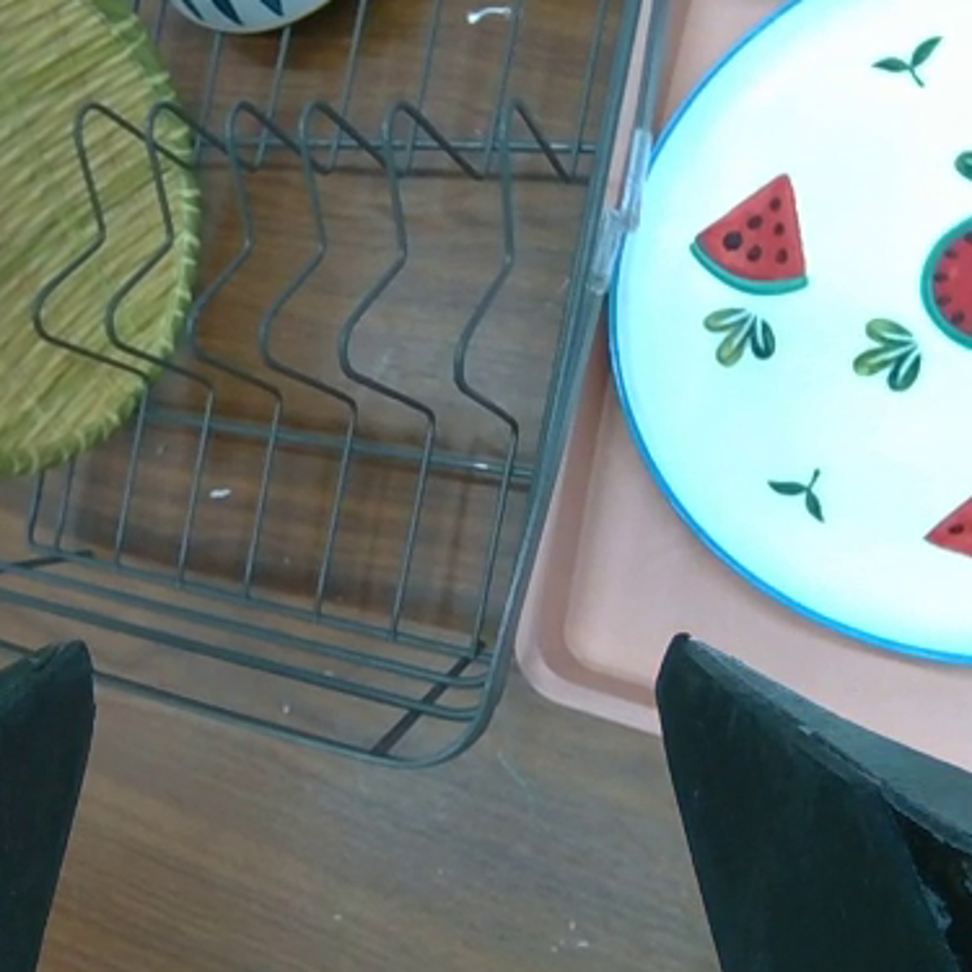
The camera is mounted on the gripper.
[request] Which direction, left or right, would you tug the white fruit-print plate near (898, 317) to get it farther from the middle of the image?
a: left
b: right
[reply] b: right
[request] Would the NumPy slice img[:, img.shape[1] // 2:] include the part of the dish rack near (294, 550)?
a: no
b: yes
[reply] a: no
